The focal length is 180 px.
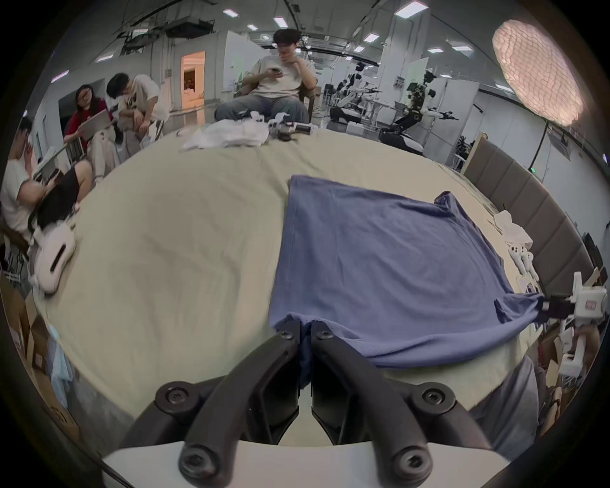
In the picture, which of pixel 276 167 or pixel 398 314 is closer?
pixel 398 314

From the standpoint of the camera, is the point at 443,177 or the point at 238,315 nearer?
the point at 238,315

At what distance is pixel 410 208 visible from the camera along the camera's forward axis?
0.419 meters

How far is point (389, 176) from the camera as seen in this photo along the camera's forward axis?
539mm

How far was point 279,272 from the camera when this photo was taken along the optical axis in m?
0.249

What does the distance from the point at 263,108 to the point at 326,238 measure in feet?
4.078

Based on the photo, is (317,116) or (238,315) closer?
(238,315)

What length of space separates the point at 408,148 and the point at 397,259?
264.0 cm

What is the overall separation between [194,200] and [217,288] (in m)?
0.219

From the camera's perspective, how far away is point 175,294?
0.200m

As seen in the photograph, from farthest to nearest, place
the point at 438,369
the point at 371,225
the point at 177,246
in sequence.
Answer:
the point at 371,225 → the point at 177,246 → the point at 438,369

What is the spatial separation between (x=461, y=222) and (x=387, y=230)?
341mm

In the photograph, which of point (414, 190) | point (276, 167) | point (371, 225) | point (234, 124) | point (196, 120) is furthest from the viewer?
point (196, 120)

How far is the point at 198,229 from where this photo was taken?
28.0 cm

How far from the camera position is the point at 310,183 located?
40.5cm

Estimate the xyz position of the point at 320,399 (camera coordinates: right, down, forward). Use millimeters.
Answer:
(8, 85, 74)

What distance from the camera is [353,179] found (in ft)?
1.553

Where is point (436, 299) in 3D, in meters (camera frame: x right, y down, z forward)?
(0.226, 0.094, 0.249)

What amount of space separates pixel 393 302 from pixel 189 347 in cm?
28.0

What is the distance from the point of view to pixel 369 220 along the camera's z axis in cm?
35.5

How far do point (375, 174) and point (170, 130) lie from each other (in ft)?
14.268

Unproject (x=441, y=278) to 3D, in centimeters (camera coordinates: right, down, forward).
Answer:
(26.3, 6.7, 28.1)

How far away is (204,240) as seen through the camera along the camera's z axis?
0.877ft
